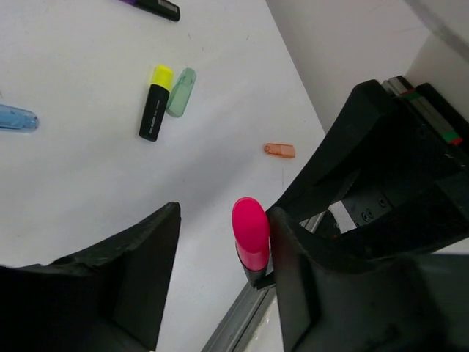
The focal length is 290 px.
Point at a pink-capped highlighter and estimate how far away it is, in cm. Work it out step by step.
Position in the image: (250, 221)
Endpoints: (236, 243), (268, 237)
Apparent size = √((268 - 236)² + (243 - 237)²) = 33 px
Real size ≈ 1.5 cm
Depth = focal length · real size / apparent size = 290 · 1.5 / 33 = 13.2 cm
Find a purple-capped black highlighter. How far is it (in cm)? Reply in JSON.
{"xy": [171, 14], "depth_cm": 41.9}
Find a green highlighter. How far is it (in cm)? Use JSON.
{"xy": [179, 95], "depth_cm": 40.5}
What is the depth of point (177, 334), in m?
0.363
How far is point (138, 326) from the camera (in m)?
0.093
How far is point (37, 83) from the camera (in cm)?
29.5
